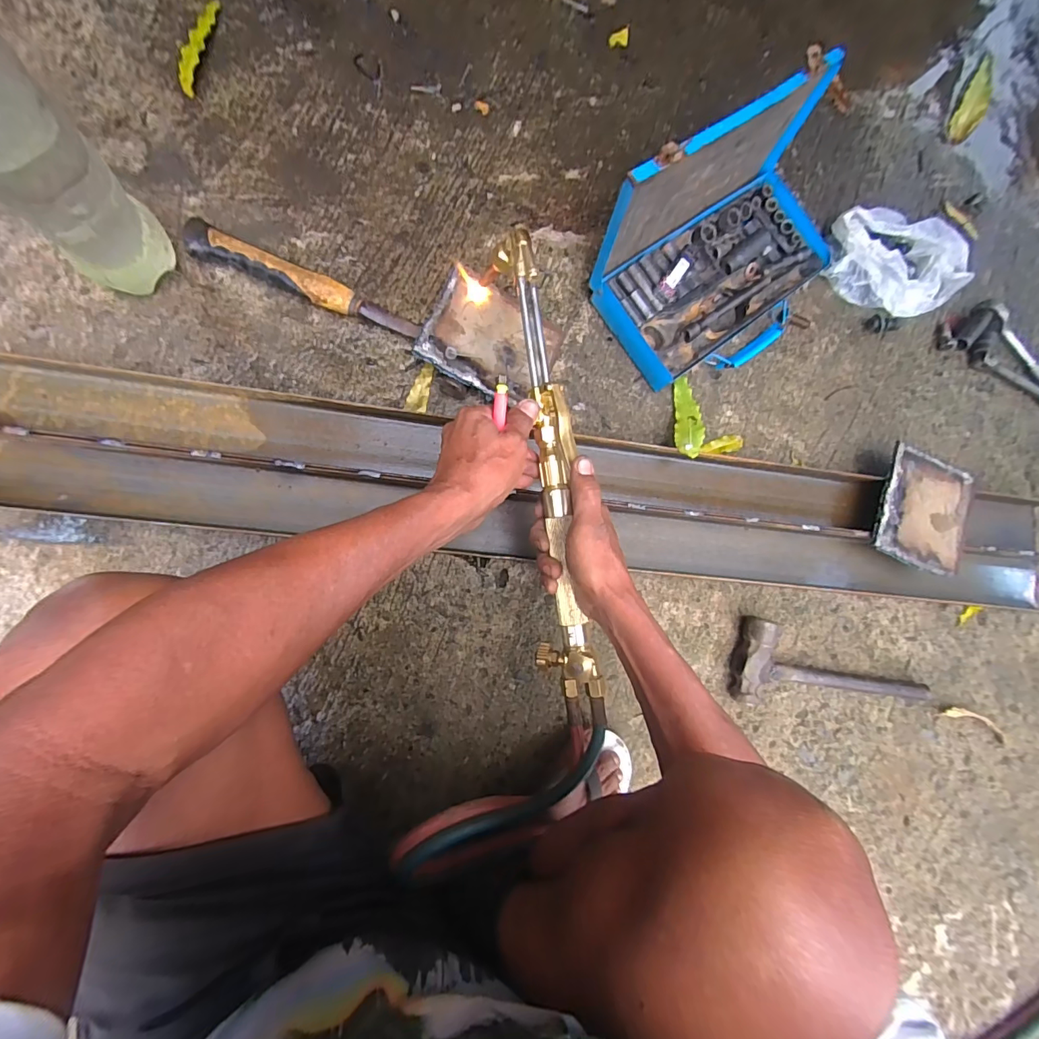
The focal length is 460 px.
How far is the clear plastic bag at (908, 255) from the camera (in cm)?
64.7
